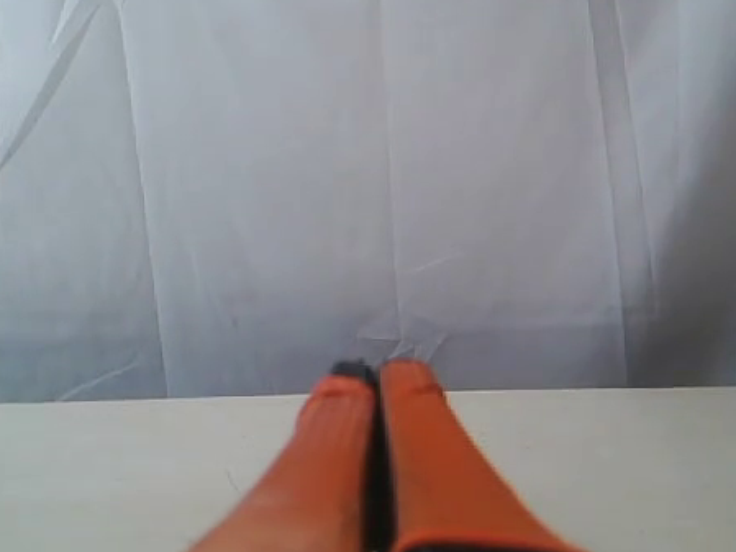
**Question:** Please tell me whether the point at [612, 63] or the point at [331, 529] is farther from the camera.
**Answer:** point at [612, 63]

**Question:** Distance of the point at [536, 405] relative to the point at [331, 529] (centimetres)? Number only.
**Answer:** 65.6

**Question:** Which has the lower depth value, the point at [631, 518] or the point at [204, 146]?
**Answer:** point at [631, 518]

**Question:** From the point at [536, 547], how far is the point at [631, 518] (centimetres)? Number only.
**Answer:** 51.6

